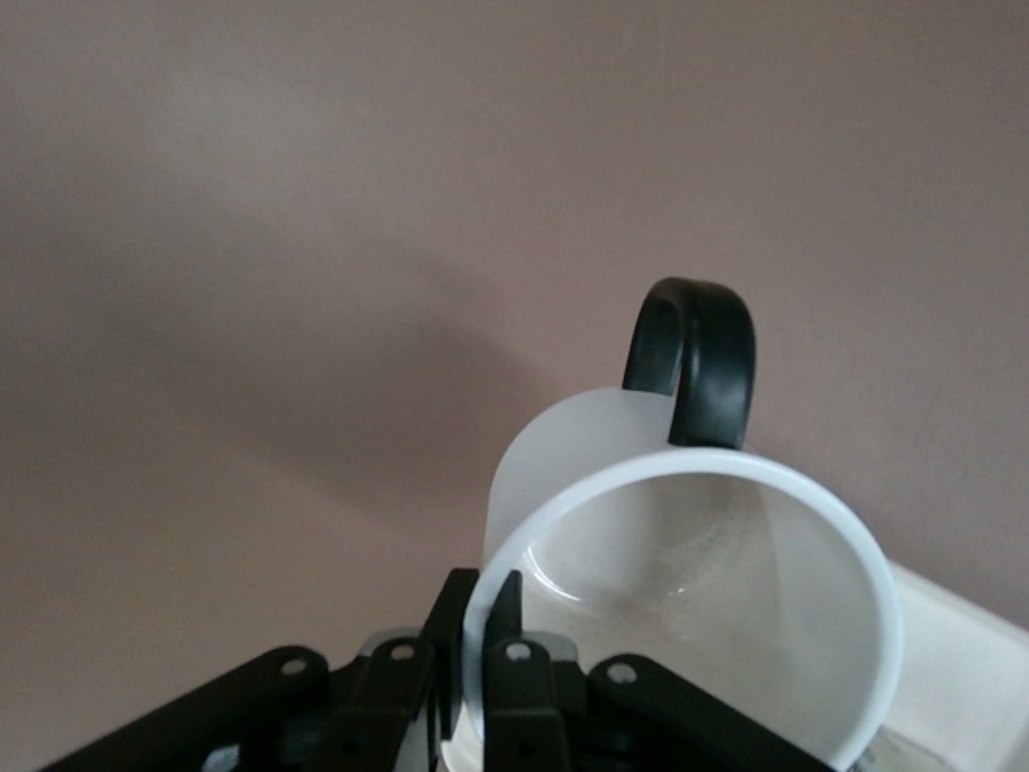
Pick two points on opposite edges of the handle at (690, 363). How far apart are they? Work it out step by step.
Actual span ≈ 3.5 cm
Edge pixels: (679, 445), (702, 282)
Span in the image = sqrt((702 - 679)^2 + (445 - 282)^2) = 165 px
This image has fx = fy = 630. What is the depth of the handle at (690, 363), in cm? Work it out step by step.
Distance = focal length * actual span / span in the image = 630 * 3.5 / 165 = 13.4 cm
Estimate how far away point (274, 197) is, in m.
0.32
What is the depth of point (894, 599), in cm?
13.4
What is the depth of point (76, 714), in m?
0.35
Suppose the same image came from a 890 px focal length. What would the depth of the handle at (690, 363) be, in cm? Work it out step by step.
Distance = focal length * actual span / span in the image = 890 * 3.5 / 165 = 18.9 cm
